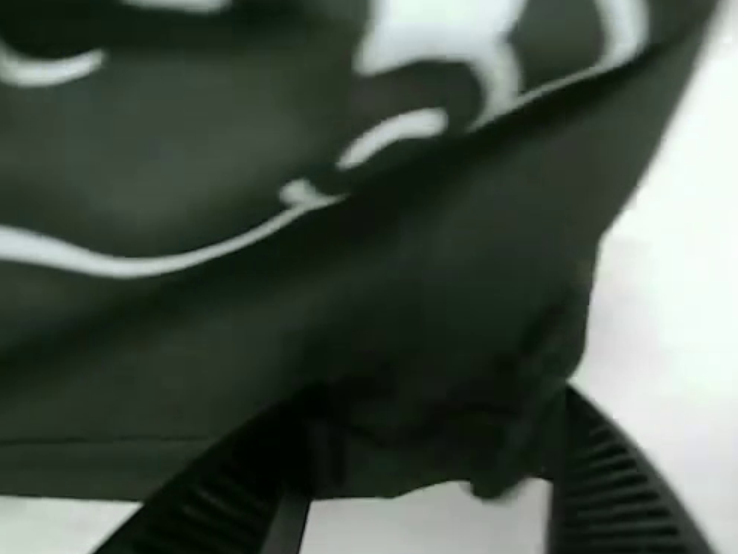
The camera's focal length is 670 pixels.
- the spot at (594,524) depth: 9 cm
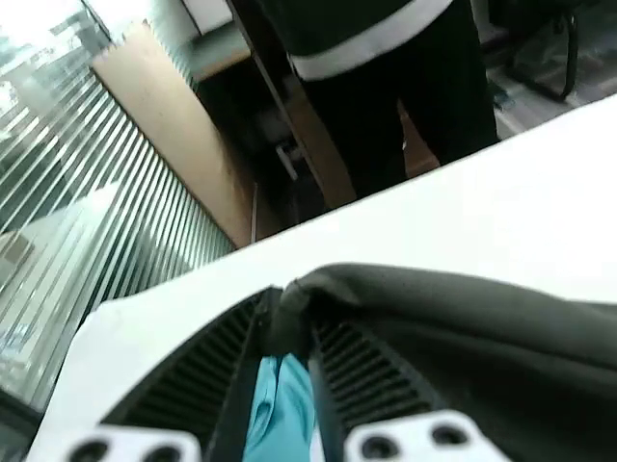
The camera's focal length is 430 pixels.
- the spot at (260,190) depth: 208 cm
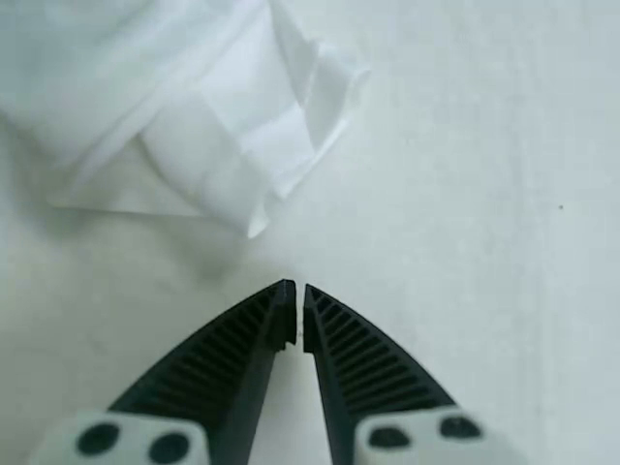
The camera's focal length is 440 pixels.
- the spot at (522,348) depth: 14 cm
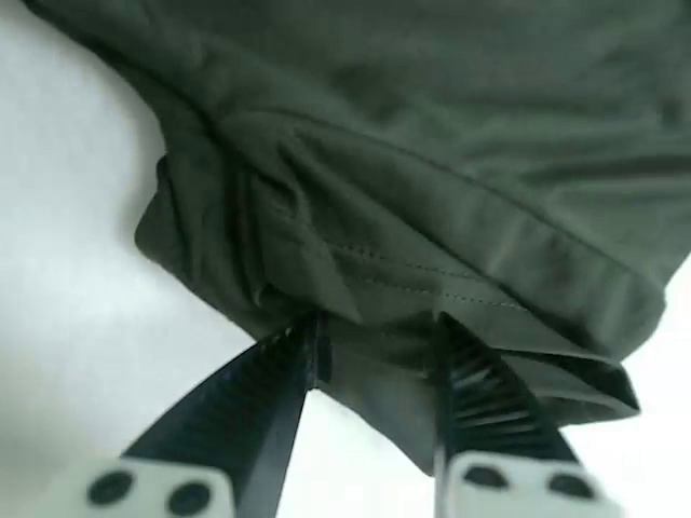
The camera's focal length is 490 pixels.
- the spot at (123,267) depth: 14 cm
